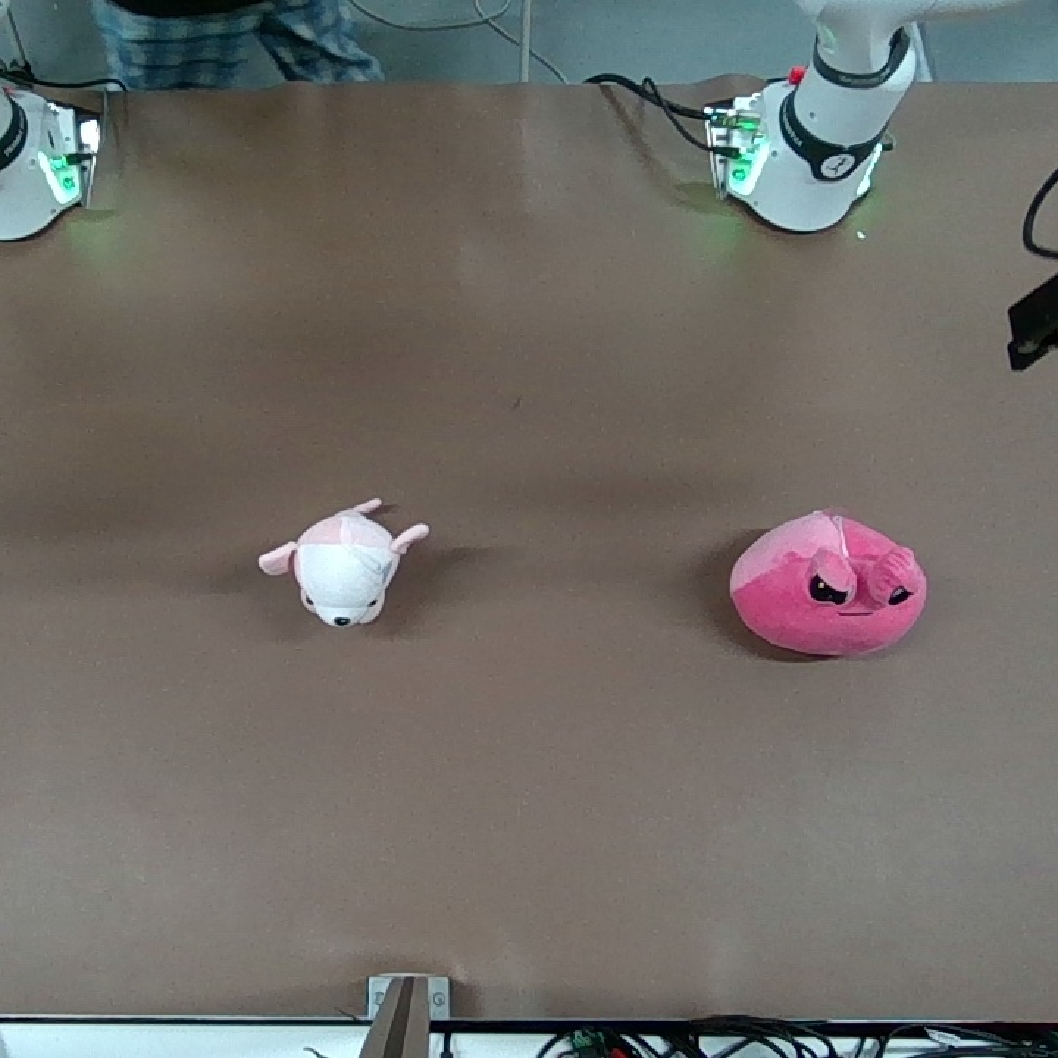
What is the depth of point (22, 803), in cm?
103.7
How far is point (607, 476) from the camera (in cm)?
115.5
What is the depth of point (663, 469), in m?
1.158
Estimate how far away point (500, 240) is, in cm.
127.7
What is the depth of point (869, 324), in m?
1.226
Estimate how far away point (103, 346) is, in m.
1.236
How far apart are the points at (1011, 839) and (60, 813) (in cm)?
99.9
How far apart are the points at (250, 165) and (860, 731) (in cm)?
104.7
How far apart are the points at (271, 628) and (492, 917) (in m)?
0.390
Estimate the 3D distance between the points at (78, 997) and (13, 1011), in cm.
6.6
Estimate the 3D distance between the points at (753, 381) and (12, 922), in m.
1.040
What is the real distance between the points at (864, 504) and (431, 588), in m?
0.522
